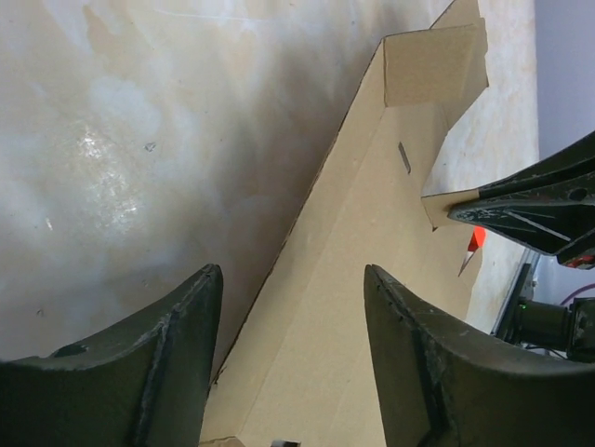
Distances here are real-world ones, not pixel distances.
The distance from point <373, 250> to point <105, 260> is 15 cm.
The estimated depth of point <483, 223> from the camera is 29 cm.
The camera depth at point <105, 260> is 13 cm.
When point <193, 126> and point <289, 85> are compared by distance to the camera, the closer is point <193, 126>.
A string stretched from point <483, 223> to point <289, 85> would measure 18 cm.
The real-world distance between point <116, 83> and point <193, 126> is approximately 3 cm.
